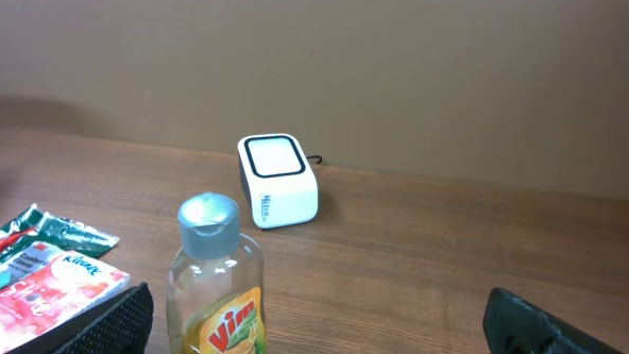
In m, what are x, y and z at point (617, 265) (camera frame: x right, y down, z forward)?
(0.371, 0.108, 0.412)

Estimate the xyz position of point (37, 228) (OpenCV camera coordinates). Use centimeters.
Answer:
(-33.1, 6.1, 41.2)

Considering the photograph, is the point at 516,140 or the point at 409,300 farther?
the point at 516,140

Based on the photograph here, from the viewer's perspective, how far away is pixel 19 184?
530 millimetres

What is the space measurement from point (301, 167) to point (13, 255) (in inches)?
13.15

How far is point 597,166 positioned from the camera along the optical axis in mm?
551

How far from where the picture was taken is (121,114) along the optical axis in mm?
685

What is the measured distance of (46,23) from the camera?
2.071 feet

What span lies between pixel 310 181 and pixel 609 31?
0.46m

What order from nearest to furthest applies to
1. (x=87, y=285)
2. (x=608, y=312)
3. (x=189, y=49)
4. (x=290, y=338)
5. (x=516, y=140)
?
(x=87, y=285) → (x=290, y=338) → (x=608, y=312) → (x=516, y=140) → (x=189, y=49)

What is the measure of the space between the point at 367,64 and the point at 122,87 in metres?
0.46

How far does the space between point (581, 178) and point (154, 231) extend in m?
0.66

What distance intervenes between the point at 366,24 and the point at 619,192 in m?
0.50

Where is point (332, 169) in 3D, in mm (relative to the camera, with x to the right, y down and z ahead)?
(32, -13, 626)

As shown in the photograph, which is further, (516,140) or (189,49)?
(189,49)

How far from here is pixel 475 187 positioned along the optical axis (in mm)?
585

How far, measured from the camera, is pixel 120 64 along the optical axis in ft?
2.09

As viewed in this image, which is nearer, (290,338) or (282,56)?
(290,338)

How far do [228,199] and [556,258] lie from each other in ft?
1.39

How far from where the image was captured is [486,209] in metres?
0.52

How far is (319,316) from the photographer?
1.069 ft

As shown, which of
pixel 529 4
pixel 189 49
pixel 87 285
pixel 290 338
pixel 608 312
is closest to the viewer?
pixel 87 285

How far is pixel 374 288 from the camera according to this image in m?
0.36
